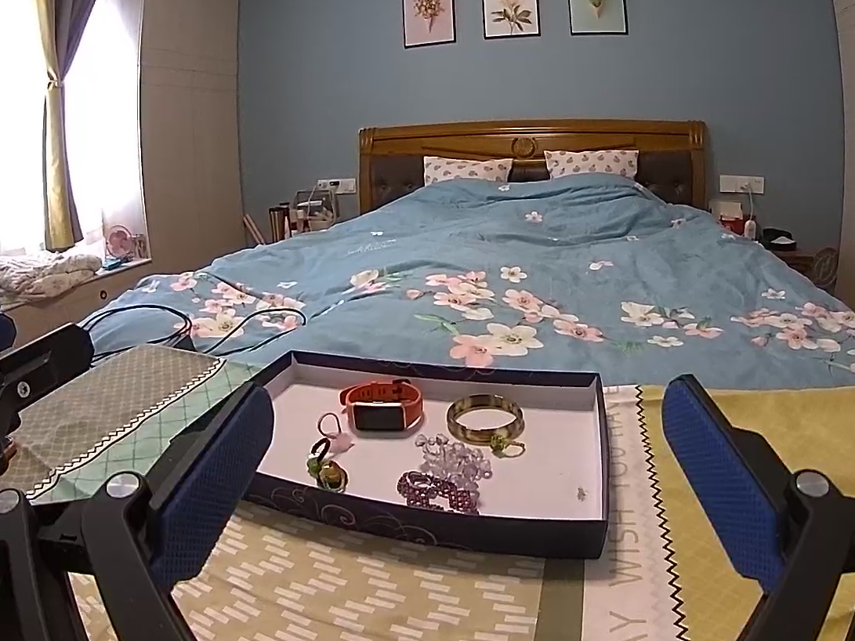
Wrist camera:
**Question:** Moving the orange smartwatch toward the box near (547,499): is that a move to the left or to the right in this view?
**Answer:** right

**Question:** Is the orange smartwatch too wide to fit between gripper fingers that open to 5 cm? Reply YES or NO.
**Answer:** YES

